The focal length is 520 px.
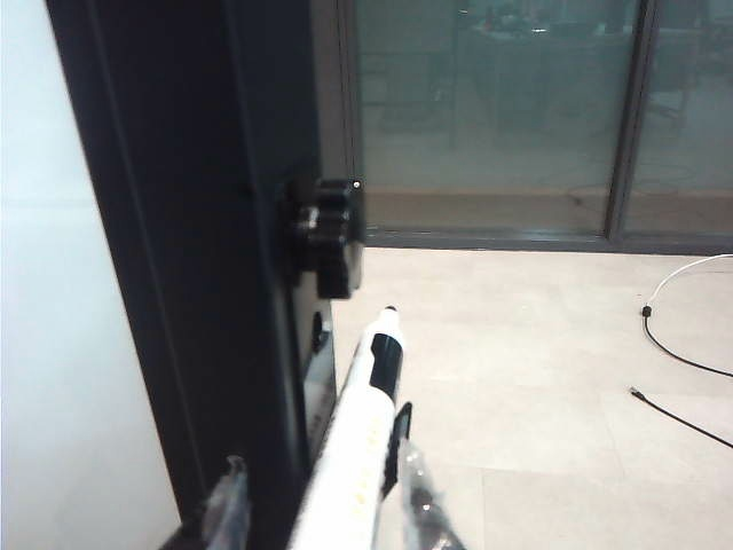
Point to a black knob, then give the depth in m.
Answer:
[326, 234], 0.087 m

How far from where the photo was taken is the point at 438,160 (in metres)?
2.07

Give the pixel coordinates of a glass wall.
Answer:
(493, 103)

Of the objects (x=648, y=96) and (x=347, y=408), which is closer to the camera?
(x=347, y=408)

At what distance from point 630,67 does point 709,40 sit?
0.855 ft

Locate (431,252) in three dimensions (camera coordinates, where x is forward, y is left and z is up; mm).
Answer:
(2193, -245, 87)

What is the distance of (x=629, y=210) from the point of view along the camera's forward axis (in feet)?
6.80

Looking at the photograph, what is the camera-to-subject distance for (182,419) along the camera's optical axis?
0.332 feet

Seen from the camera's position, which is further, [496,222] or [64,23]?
[496,222]

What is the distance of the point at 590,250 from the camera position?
2.15 meters

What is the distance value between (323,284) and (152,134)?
0.119 ft

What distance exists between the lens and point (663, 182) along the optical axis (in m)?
2.01

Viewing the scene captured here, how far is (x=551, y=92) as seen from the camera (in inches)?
75.28

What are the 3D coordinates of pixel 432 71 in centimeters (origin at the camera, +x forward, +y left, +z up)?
(192.3, -21.8, 74.2)

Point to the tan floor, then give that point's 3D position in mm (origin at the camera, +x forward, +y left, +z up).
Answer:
[538, 378], at (1432, -455, -289)

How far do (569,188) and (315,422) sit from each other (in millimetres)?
2139

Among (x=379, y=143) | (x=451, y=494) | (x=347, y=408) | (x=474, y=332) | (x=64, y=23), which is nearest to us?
(x=64, y=23)

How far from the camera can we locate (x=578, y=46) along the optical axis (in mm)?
1834

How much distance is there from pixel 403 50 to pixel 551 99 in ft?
1.87

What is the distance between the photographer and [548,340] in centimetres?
159.9

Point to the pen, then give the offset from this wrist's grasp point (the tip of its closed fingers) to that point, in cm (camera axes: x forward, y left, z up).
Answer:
[367, 424], offset (1.9, -0.8, 0.4)
